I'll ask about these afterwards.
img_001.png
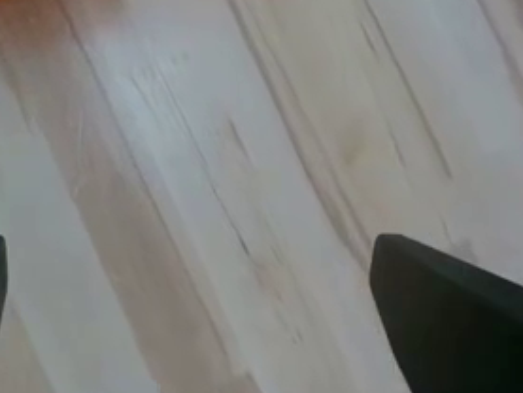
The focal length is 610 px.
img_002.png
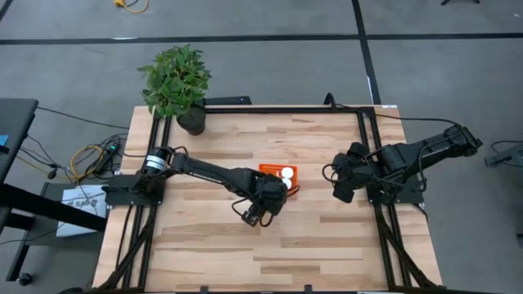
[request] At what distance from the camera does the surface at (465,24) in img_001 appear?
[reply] That's 13.9 in.
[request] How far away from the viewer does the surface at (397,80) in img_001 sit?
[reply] I'd estimate 13.3 in.
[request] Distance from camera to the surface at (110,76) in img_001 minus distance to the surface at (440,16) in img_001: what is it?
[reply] Estimated -2.4 in.
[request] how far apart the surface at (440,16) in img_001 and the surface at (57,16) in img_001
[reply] Around 8.1 in.
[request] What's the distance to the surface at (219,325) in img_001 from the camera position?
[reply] Approximately 11.8 in.
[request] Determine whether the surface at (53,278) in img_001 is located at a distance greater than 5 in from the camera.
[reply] yep
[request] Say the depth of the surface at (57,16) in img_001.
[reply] 11.1 in, roughly.
